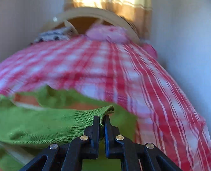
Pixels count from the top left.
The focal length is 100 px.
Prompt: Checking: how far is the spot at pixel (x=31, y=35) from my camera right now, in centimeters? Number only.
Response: 145.9

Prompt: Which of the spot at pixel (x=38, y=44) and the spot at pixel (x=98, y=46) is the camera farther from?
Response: spot at pixel (x=38, y=44)

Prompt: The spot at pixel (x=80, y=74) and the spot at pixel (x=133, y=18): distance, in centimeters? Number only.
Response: 154.2

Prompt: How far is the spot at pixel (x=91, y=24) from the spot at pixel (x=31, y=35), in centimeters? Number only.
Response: 135.0

